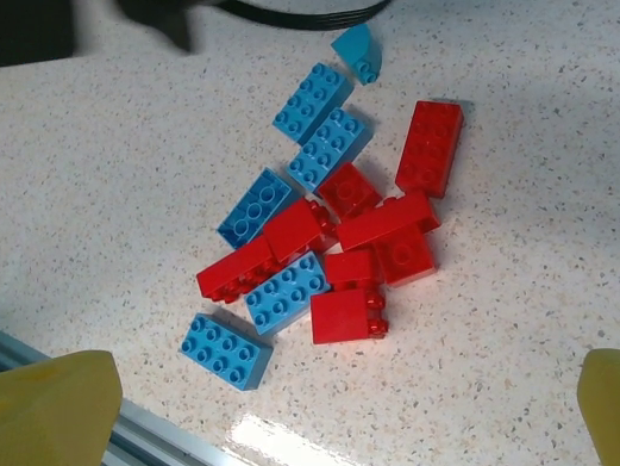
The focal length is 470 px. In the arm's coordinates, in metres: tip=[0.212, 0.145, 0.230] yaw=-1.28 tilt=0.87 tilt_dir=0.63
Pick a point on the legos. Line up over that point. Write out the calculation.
Legos: pixel (377, 222)
Where the gripper would land: (478, 367)
Offset right in the picture: about -0.052 m
Offset up in the picture: about 0.090 m
Picture right, in the arm's axes = (cos(yaw), sin(yaw)) = (cos(-1.28), sin(-1.28)) = (0.287, -0.958)
Picture up, in the arm's axes = (-sin(yaw), cos(yaw)) = (0.958, 0.287)
Move = offset right * picture right + offset up * picture up = -0.052 * (0.287, -0.958) + 0.090 * (0.958, 0.287) = (0.071, 0.076) m
Target = tip + move = (0.212, 0.145) + (0.071, 0.076) = (0.283, 0.221) m
Distance to move = sqrt(0.071^2 + 0.076^2) = 0.104 m
Lined up before moving (within 0.02 m)? 0.104 >= 0.02, so no
